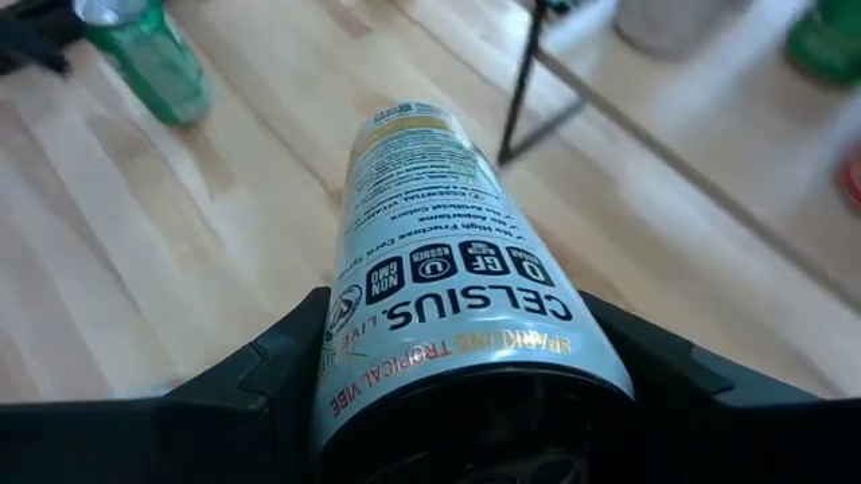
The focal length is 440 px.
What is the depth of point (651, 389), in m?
0.07
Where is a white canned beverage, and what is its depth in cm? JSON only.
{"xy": [462, 317], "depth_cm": 6.7}
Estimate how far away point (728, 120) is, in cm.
27.3
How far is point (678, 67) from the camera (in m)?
0.29
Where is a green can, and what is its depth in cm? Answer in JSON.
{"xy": [129, 27], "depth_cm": 34.0}
